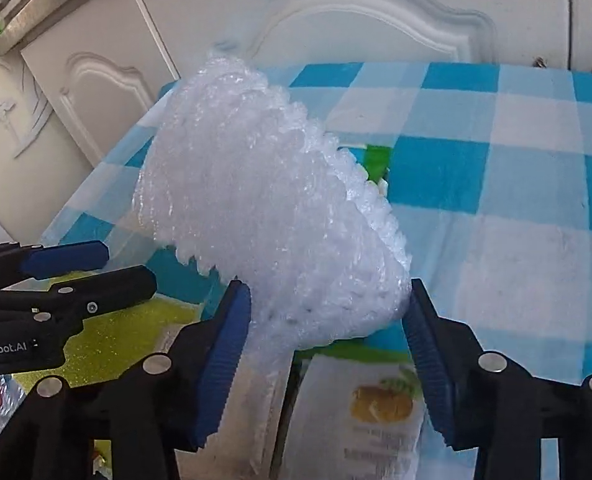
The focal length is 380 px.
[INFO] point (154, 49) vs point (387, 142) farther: Point (154, 49)
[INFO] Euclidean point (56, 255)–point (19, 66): 0.677 m
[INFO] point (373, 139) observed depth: 0.227 m
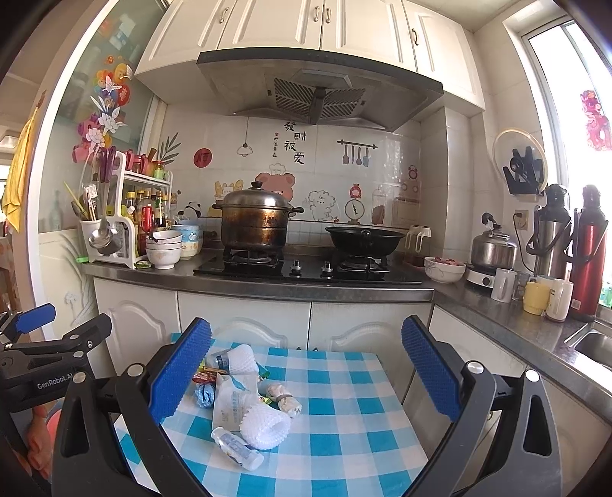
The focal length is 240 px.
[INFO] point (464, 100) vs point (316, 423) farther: Point (464, 100)
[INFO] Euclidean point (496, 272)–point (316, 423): 0.685 m
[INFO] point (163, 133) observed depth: 1.019 m
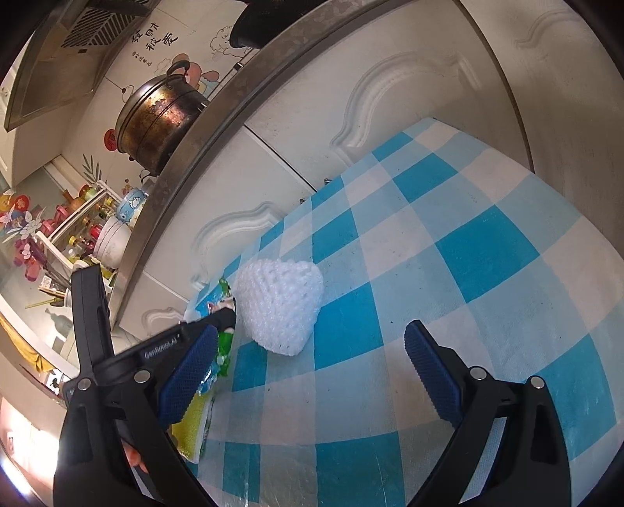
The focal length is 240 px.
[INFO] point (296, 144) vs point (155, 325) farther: Point (155, 325)
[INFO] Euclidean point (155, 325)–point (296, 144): 0.677 m
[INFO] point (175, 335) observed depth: 0.140 m
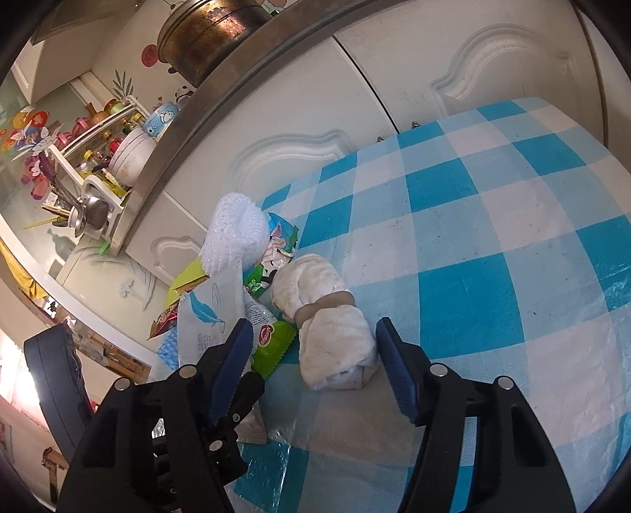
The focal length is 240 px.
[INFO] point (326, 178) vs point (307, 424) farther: Point (326, 178)
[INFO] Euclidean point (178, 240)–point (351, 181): 0.468 m
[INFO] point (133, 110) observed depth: 0.557 m
